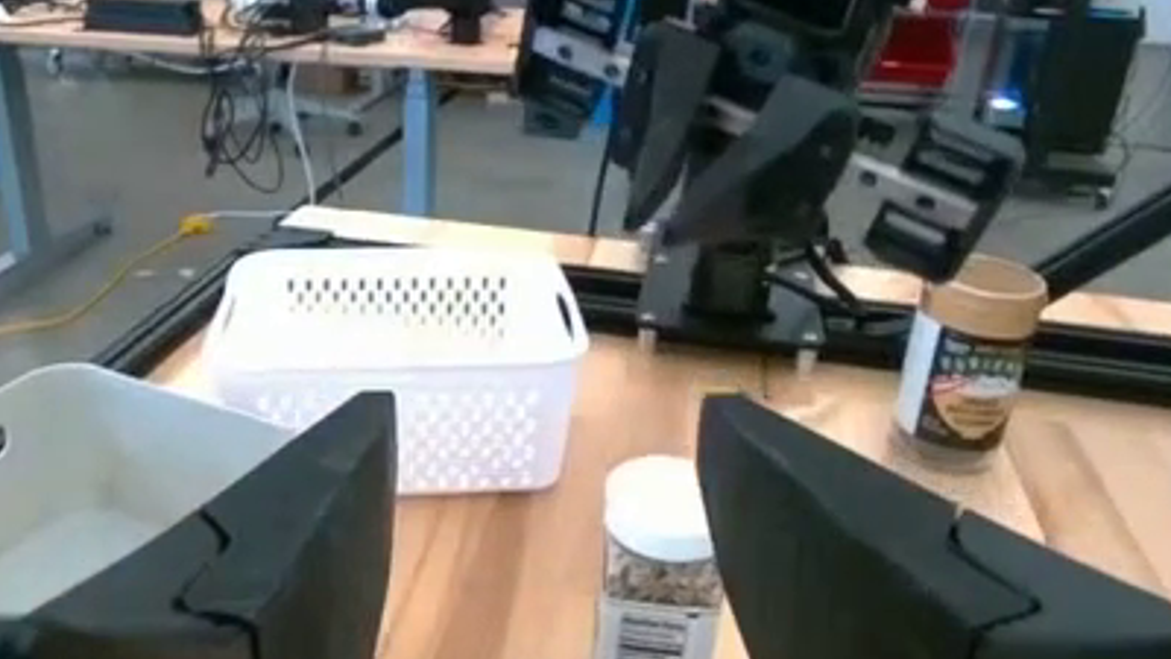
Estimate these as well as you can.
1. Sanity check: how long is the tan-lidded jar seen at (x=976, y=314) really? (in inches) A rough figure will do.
5 in
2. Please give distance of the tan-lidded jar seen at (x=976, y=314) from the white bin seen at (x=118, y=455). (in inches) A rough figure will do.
18 in
